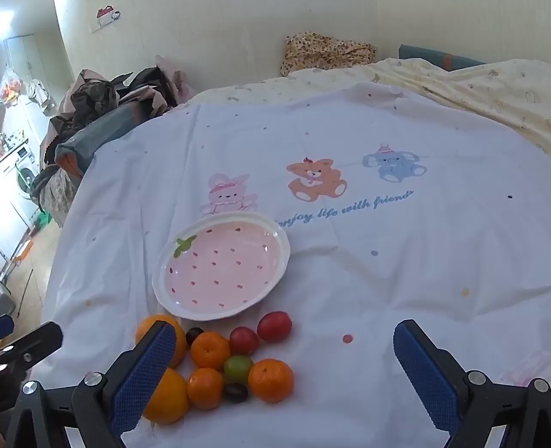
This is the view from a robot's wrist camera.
Compared to the surface at [202, 329], how much farther from the lens is the surface at [255, 206], in mm? Reply in plain English.
With the surface at [202, 329] set to zero depth, the surface at [255, 206] sits at 164 mm.
Compared to the surface at [376, 242], how much farther from the lens is the surface at [322, 106], in mm? Reply in plain English.
With the surface at [376, 242] set to zero depth, the surface at [322, 106] sits at 455 mm.
Compared to the surface at [244, 233], how much farther from the lens is the surface at [327, 169], in mm? Reply in plain English.
With the surface at [244, 233] set to zero depth, the surface at [327, 169] sits at 88 mm.
